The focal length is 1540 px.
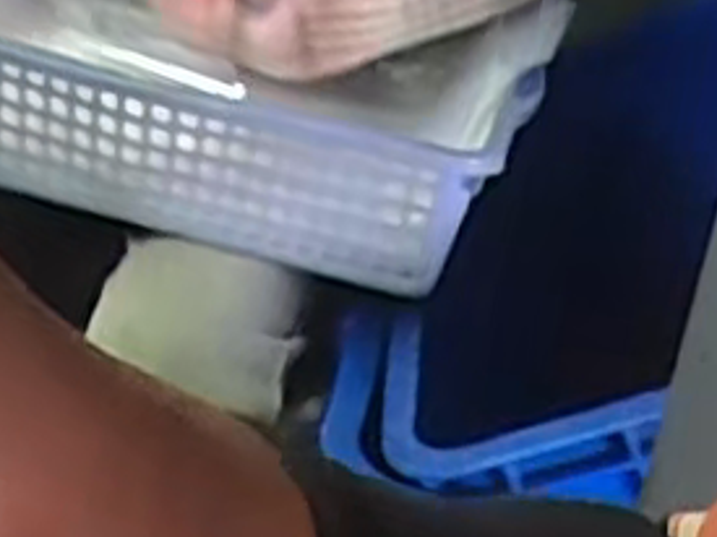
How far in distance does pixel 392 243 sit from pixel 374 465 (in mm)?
116

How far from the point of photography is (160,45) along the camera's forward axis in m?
0.869

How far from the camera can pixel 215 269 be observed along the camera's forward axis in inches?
30.39

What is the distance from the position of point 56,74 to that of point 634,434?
1.040 feet

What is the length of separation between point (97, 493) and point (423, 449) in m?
0.523

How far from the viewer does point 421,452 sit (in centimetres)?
69.6

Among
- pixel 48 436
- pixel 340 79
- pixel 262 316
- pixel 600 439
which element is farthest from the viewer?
pixel 340 79

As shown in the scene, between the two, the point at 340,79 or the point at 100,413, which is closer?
the point at 100,413

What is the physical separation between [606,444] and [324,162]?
0.193m

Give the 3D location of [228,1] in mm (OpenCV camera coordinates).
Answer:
(-68, -138, 808)

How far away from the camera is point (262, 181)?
759 mm

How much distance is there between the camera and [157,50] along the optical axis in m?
0.872

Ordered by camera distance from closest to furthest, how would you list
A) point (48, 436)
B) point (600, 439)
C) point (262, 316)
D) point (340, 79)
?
point (48, 436)
point (600, 439)
point (262, 316)
point (340, 79)

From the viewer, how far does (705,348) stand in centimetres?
45.4

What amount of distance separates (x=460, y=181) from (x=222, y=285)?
13.1 cm

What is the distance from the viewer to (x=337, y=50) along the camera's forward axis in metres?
0.837

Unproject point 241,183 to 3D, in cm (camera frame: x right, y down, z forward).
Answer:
(-5.8, -4.2, 76.3)

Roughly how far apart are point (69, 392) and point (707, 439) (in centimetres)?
32.3

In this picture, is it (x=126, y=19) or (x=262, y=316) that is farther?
(x=126, y=19)

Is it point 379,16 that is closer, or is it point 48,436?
point 48,436

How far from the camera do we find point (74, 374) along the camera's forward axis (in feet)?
0.588

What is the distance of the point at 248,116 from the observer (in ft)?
2.404

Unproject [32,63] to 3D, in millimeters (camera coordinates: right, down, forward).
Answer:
(-155, -97, 734)
